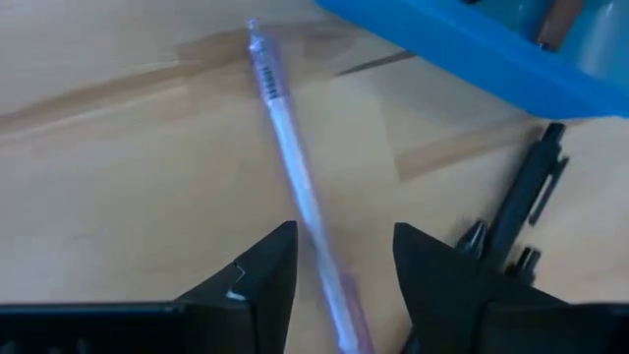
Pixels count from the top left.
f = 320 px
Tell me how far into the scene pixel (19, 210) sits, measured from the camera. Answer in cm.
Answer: 9.9
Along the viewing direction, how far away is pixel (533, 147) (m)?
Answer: 0.128
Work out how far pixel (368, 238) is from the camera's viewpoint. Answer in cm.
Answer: 12.1
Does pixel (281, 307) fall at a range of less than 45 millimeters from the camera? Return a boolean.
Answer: False
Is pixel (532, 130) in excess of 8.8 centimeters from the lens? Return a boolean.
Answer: True
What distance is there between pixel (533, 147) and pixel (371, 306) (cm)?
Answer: 9.1
